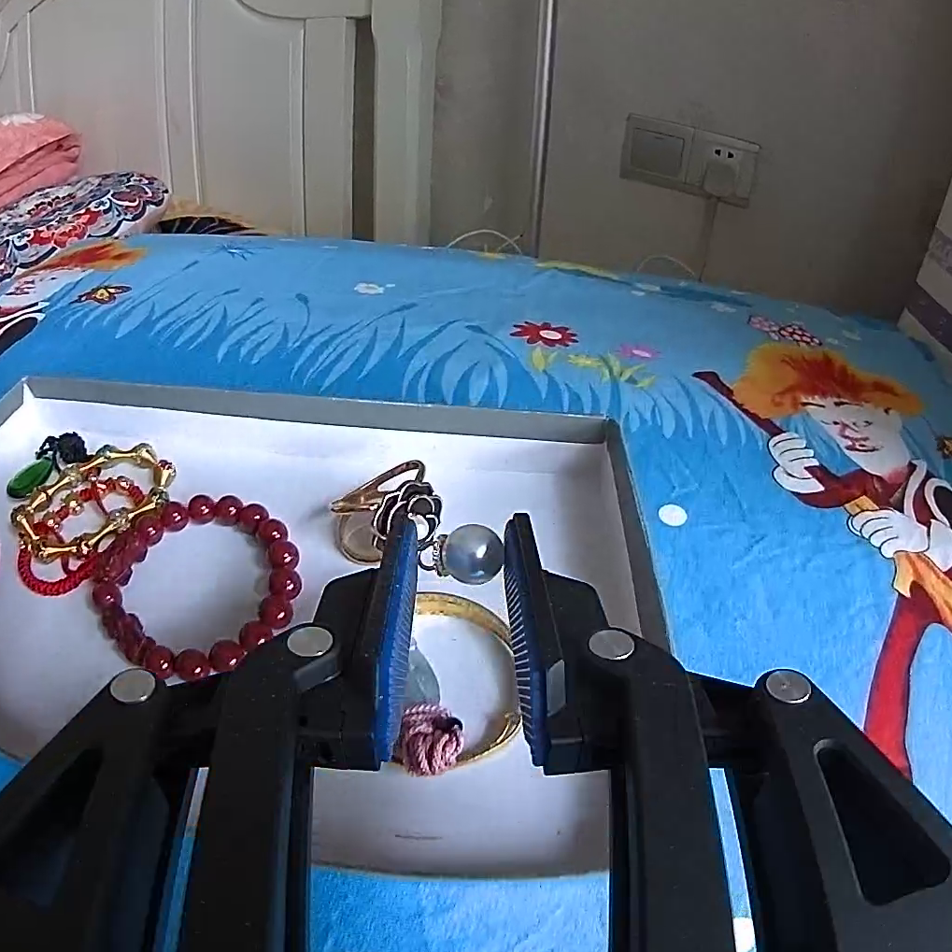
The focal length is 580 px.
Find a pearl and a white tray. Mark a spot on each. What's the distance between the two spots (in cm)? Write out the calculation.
Pearl: pixel (473, 549), depth ≈ 12.2 cm
White tray: pixel (16, 663), depth ≈ 14.4 cm
Offset across the image ≈ 17.3 cm
Depth offset = 14.4 - 12.2 = 2.2 cm
Total distance = √(offset across the image² + depth offset²) = √(17.3² + 2.2²) = 17.4 cm
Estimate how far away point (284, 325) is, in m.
0.35
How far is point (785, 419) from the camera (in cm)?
29.4
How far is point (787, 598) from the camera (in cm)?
19.3
